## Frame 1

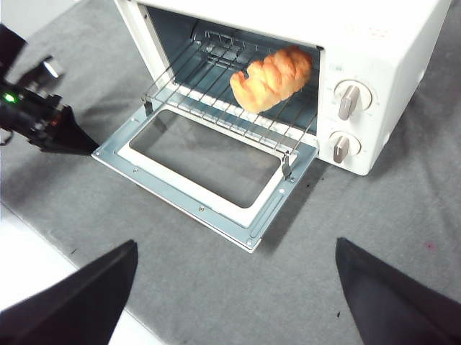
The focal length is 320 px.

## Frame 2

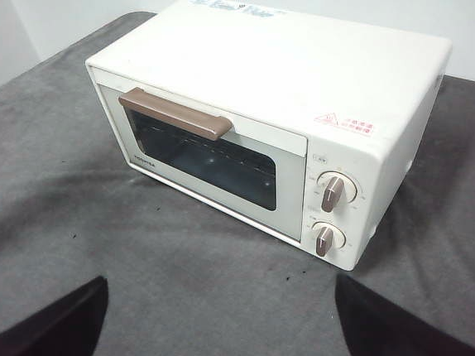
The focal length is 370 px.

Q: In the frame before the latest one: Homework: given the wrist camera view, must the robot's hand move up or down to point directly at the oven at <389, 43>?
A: up
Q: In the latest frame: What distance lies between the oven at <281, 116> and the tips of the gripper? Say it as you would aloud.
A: two hundred forty-five millimetres
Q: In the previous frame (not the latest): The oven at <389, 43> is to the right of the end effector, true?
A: yes
